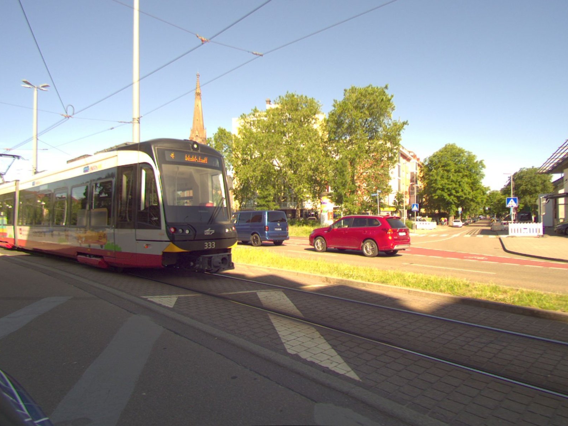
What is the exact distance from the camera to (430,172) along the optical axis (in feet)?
233

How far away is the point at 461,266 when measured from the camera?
10641 mm

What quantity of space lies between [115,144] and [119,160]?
5.23 feet

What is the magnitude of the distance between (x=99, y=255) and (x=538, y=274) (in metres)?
11.8

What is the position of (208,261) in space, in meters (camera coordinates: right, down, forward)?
(-1.78, 1.12, 8.44)

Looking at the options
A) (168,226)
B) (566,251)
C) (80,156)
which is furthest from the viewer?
(566,251)

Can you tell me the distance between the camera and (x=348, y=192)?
1226 inches

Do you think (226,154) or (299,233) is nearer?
(226,154)

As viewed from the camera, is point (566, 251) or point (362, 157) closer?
point (566, 251)

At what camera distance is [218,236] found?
7949 millimetres

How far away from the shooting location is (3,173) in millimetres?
23629

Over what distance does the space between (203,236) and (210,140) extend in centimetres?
239

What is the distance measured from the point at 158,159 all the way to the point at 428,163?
79847 mm

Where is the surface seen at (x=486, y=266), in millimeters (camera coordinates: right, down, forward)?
(6248, 1603, 10740)

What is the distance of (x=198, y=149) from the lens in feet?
28.1

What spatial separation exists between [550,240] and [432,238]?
723 centimetres

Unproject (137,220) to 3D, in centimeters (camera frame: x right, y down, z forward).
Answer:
(-339, 16, 833)

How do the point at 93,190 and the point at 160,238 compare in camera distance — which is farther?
the point at 93,190

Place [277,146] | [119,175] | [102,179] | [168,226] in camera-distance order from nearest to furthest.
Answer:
[168,226] → [119,175] → [102,179] → [277,146]

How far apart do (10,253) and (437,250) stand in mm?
19560

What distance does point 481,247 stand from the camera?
18416 mm

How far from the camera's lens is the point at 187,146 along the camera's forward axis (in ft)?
26.8

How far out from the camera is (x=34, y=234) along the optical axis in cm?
1419
